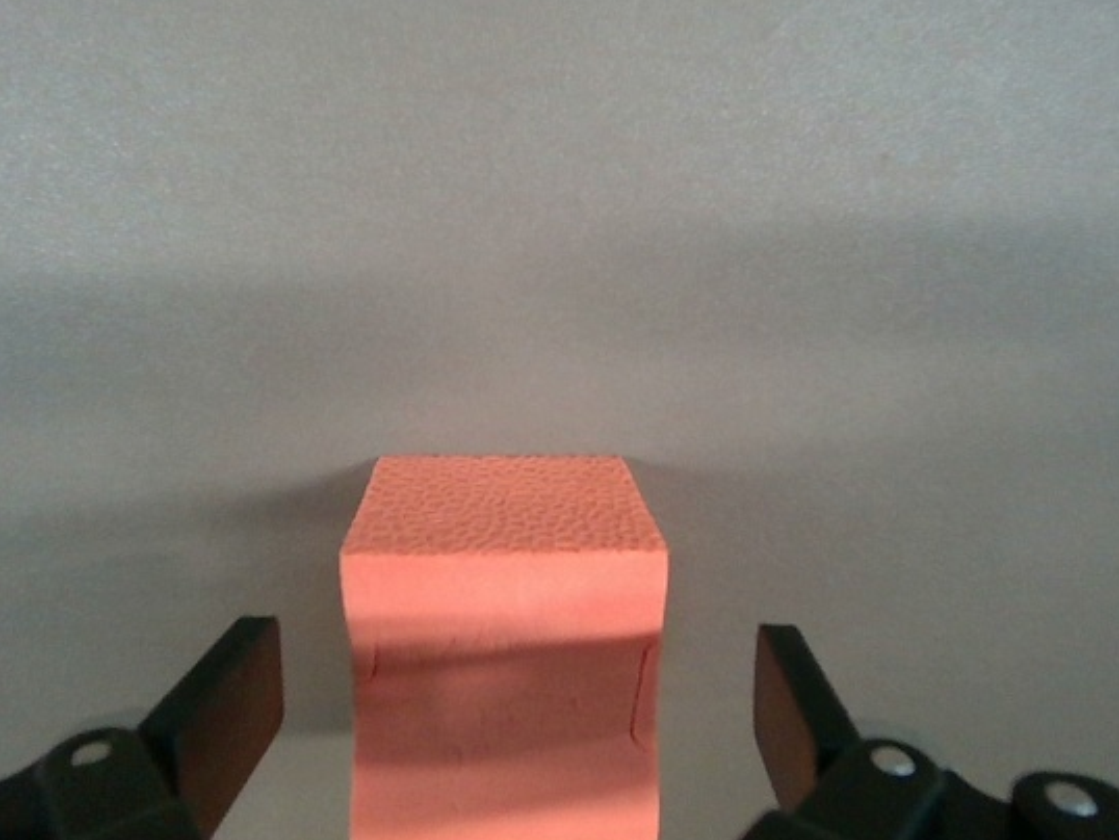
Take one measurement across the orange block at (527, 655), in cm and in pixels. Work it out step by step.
Real size ~ 5.3 cm
Opposite edges: (354, 655), (658, 655)
Size in the image = 658 - 354 = 304 px
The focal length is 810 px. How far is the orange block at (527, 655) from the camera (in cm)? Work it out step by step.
Distance = focal length * real size / size in the image = 810 * 5.3 / 304 = 14.1 cm
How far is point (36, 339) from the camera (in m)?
0.179
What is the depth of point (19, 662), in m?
0.193
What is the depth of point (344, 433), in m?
0.189
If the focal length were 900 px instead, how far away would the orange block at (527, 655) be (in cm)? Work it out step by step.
Distance = focal length * real size / size in the image = 900 * 5.3 / 304 = 15.7 cm
